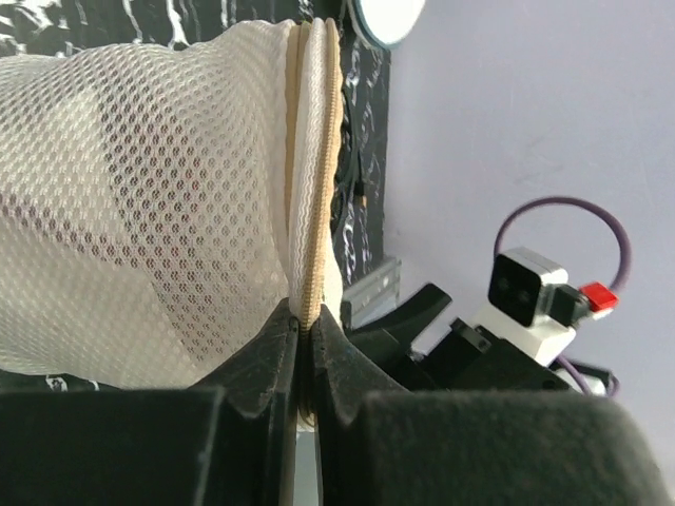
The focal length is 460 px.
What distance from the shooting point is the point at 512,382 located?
10.64 inches

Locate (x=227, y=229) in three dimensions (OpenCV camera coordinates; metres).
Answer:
(-0.036, -0.008, 0.147)

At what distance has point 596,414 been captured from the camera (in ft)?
0.11

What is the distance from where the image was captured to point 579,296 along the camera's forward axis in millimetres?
283

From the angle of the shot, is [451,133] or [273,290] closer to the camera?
[273,290]

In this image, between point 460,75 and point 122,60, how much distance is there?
0.58m

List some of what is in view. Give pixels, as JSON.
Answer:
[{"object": "mesh", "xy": [82, 210]}]

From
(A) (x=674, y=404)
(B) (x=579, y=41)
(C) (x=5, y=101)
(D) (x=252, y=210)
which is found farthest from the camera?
(A) (x=674, y=404)

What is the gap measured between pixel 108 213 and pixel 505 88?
0.60m

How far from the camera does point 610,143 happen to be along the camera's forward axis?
1.951ft

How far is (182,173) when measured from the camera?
150mm

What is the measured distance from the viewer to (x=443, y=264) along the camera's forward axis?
747mm

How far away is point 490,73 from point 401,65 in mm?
129

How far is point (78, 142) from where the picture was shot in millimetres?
159

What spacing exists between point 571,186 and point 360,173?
11.25 inches

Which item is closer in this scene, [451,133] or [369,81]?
[369,81]

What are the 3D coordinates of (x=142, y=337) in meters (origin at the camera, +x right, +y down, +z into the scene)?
(-0.072, 0.032, 0.165)

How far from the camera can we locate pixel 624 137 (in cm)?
58.6
